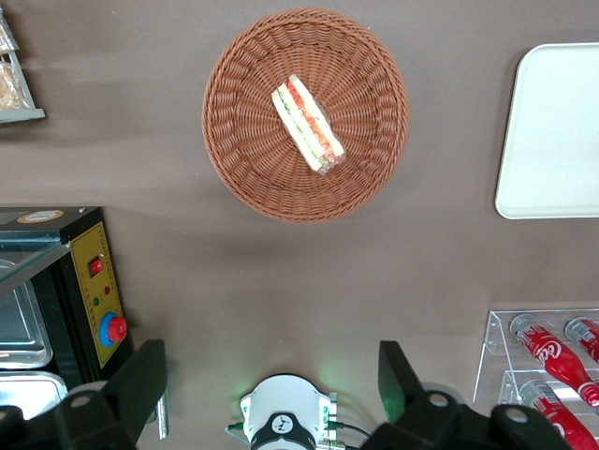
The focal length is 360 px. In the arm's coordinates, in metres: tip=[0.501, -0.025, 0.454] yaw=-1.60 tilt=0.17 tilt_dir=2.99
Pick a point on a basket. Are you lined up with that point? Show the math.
Basket: at (245, 155)
Going straight down, the gripper lands at: (297, 172)
Gap right in the picture: about -0.082 m
Gap up in the picture: about 0.028 m
Picture right, in the arm's axes = (cos(yaw), sin(yaw)) = (cos(-1.60), sin(-1.60)) = (-0.029, -1.000)
Picture up, in the arm's axes = (-sin(yaw), cos(yaw)) = (1.000, -0.029)
Move = gap right * picture right + gap up * picture up = -0.082 * (-0.029, -1.000) + 0.028 * (1.000, -0.029) = (0.030, 0.081) m
Goal = tip + move = (0.501, -0.025) + (0.030, 0.081) = (0.531, 0.056) m
Distance to move = sqrt(0.030^2 + 0.081^2) = 0.086 m
Lined up (within 0.02 m)? 0.086 >= 0.02, so no
